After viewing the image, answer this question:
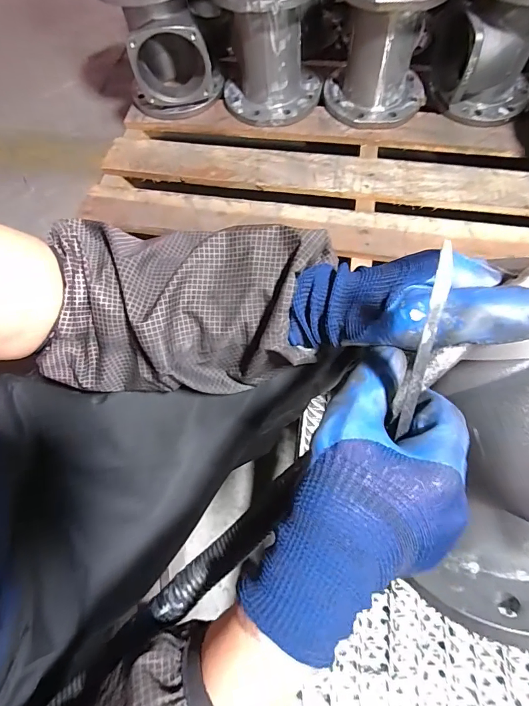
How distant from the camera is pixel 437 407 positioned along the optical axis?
0.721ft

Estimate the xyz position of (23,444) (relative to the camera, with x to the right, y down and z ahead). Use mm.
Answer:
(-200, 72, 345)

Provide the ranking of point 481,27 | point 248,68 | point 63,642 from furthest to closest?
point 248,68
point 481,27
point 63,642

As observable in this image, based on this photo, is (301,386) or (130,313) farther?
(301,386)

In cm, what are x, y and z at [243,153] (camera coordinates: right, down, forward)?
(-4.4, -43.1, 80.2)

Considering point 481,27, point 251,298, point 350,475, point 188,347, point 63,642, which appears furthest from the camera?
point 481,27

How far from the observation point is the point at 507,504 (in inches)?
11.85

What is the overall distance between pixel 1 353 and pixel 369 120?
820mm

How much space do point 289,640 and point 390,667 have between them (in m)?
0.342

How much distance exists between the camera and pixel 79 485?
352 mm

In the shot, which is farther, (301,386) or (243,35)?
(243,35)

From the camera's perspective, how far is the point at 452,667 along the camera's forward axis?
1.447ft

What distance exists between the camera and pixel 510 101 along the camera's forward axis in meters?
0.744

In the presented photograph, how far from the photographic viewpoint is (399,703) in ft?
1.420

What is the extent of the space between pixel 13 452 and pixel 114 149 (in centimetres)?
72.2

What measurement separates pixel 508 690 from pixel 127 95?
1.390 m

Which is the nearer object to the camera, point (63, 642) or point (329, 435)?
point (329, 435)

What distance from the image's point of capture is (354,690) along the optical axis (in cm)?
44.0

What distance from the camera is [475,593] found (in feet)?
1.093

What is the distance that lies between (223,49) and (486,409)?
1067mm

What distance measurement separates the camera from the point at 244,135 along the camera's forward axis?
0.831 metres

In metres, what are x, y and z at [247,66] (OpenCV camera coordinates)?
(-0.036, -0.597, 0.754)

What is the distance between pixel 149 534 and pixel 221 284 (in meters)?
0.253
